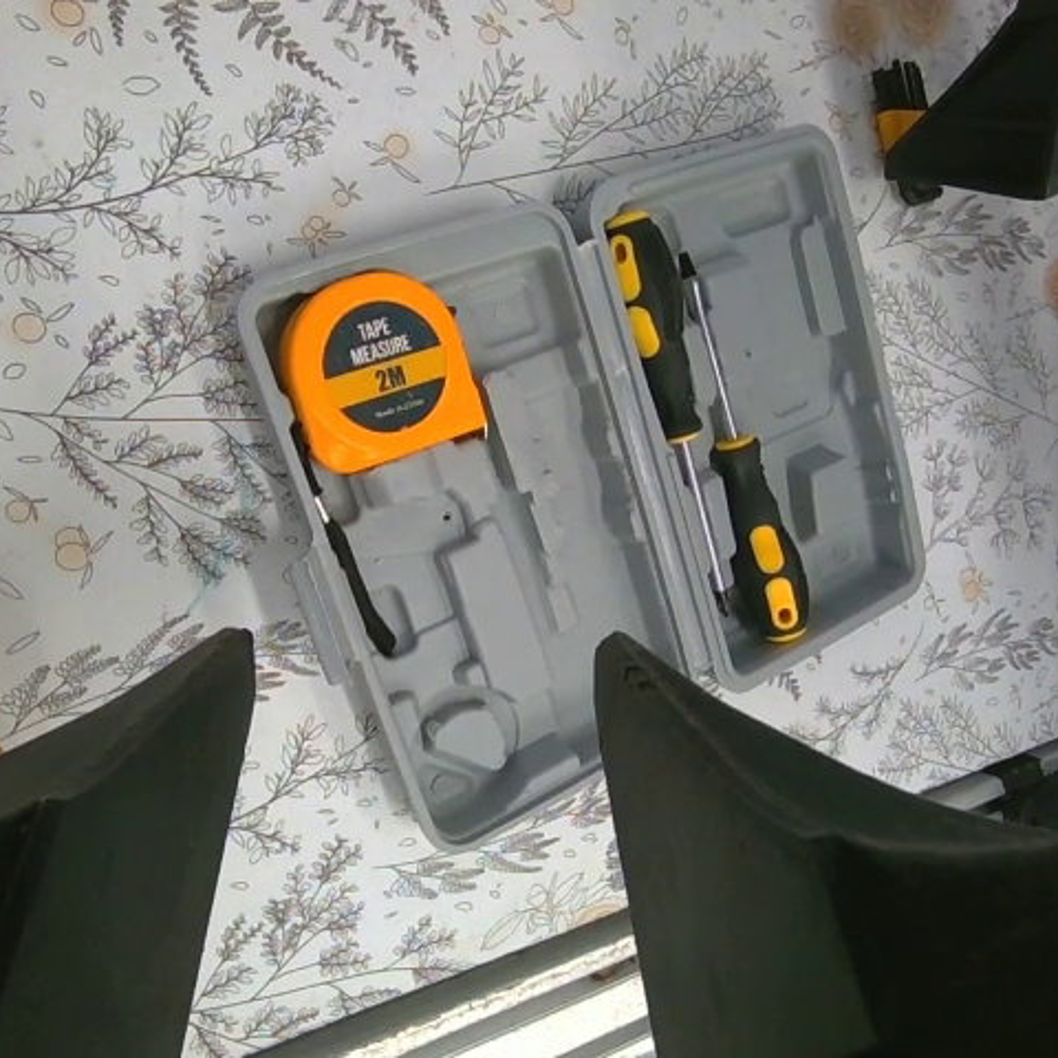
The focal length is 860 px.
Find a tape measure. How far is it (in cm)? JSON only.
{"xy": [375, 369], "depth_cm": 26.6}
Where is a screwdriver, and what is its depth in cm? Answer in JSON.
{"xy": [772, 585], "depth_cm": 33.3}
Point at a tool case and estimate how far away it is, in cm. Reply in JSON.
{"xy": [512, 545], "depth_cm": 30.6}
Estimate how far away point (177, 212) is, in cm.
26.6
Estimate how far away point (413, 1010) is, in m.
0.319
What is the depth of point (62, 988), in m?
0.075
